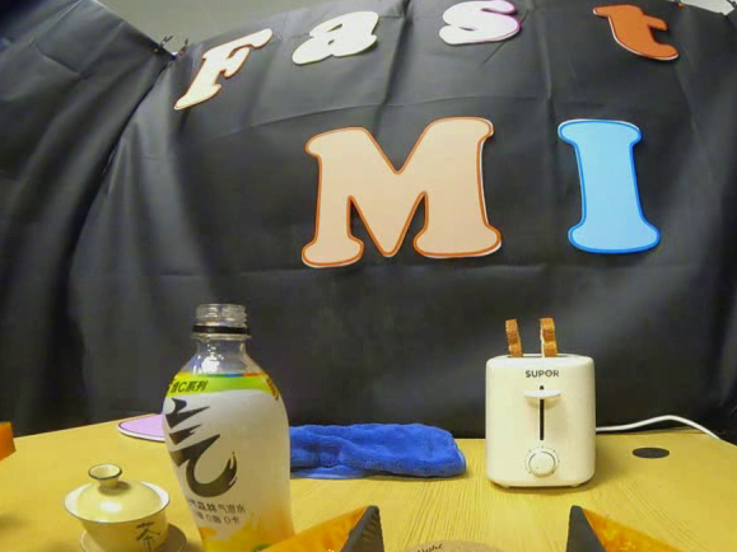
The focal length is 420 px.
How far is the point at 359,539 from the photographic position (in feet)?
0.37

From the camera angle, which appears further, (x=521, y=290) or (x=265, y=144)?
(x=265, y=144)

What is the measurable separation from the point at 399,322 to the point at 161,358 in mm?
645

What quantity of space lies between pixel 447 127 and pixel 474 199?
0.613ft

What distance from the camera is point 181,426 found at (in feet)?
0.50

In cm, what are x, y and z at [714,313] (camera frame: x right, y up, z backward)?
(62.7, -5.5, -55.0)

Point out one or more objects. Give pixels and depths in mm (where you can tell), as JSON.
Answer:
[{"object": "teacup", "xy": [119, 522]}, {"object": "towel", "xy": [376, 448], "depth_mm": 509}]

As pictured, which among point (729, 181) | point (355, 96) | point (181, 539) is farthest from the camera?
point (355, 96)

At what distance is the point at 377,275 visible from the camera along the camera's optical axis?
0.79 m

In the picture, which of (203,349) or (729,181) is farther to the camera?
(729,181)

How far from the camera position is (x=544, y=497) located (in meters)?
0.36

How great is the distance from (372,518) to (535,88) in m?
0.90

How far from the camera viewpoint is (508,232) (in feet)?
2.35

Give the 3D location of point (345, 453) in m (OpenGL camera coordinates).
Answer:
(-0.043, -0.265, -0.505)

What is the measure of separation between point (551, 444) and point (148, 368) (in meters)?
0.98

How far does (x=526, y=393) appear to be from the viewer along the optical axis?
403mm

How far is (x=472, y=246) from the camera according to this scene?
0.73 m

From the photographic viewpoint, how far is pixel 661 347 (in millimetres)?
579
